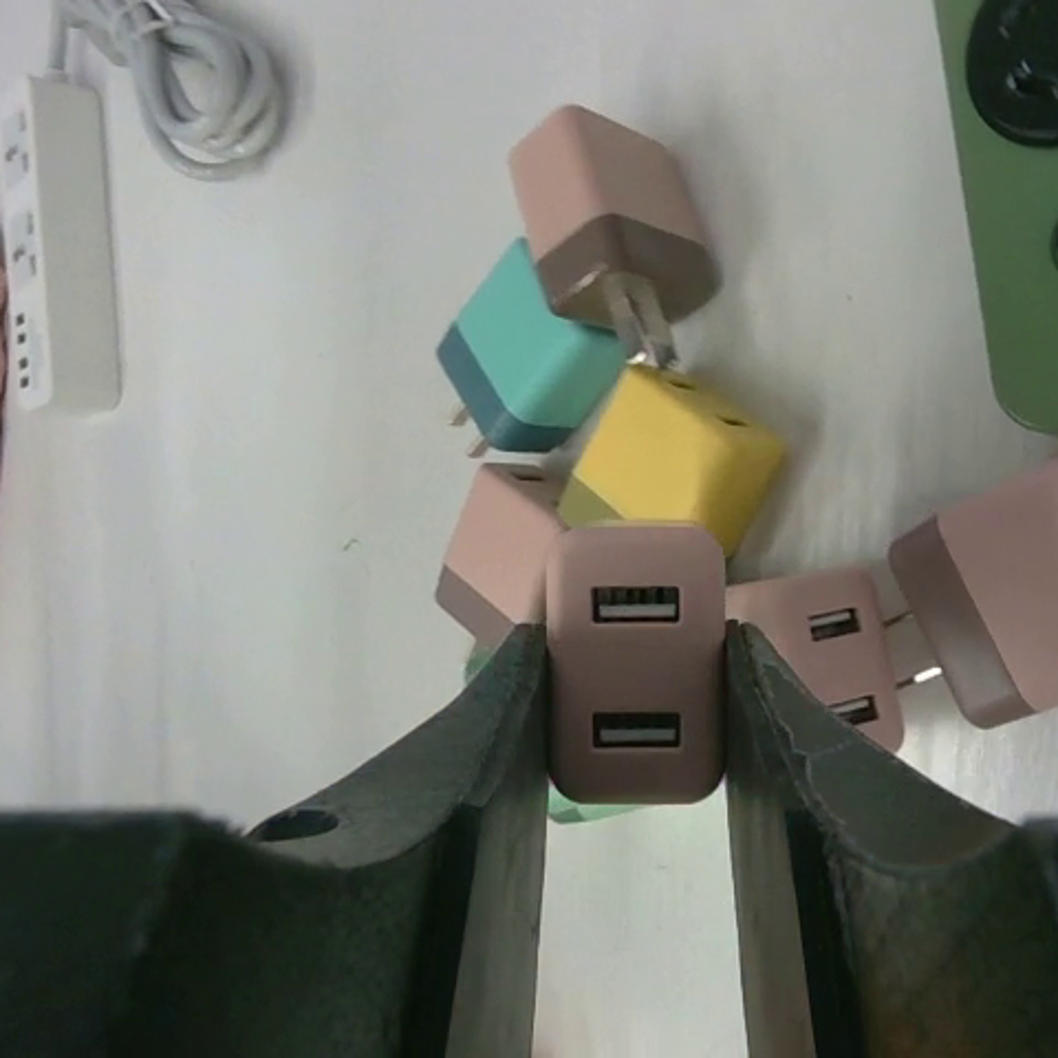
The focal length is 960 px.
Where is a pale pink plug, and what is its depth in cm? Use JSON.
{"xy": [505, 534], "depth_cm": 25.8}
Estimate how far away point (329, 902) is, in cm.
4.6
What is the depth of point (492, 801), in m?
0.08
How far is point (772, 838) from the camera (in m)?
0.07
